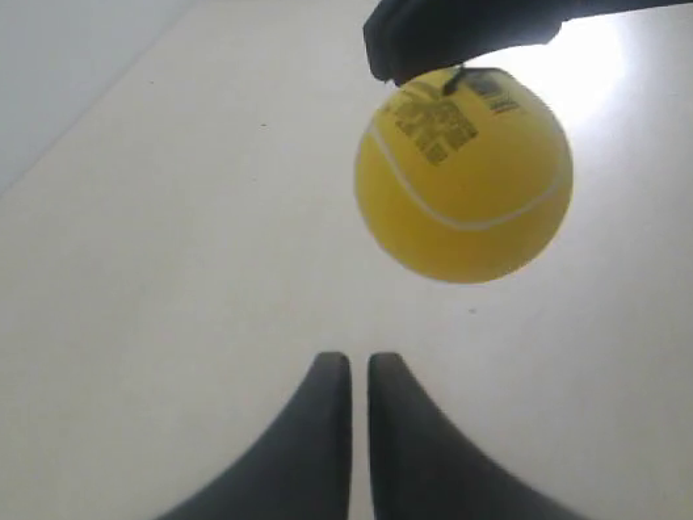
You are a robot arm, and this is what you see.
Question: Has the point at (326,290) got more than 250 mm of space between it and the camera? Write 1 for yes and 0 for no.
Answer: 1

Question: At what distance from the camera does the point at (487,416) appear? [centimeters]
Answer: 30.5

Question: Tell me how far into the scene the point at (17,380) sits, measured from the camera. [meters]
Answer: 0.353

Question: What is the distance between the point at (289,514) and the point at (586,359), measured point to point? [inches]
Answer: 11.4

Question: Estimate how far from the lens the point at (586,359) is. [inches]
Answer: 12.8

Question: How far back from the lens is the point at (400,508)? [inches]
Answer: 2.6

